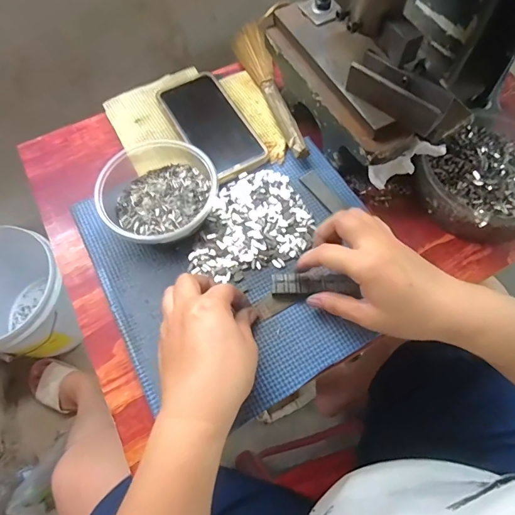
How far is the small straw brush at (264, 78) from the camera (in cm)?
45.2
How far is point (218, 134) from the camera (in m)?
0.429
